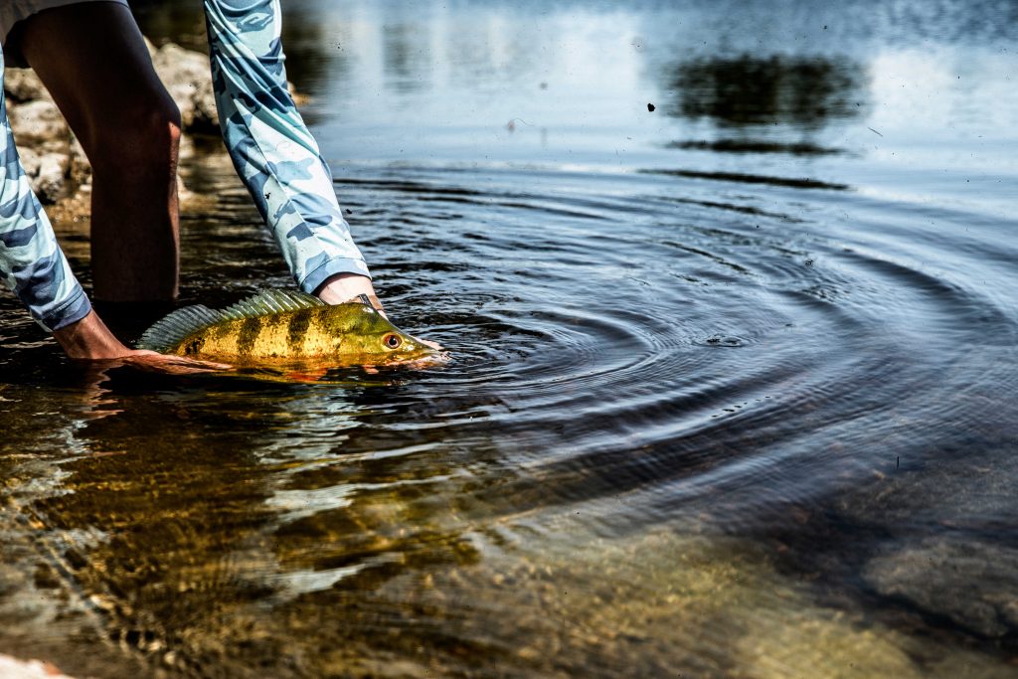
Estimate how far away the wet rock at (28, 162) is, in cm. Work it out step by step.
Endpoints: (25, 146), (33, 179)
Real size: about 23.7 cm
Size in the image = sqrt((33 - 25)^2 + (179 - 146)^2) = 34 px
Focal length: about 1150 px
Depth = focal length * real size / size in the image = 1150 * 23.7 / 34 = 801.6 cm
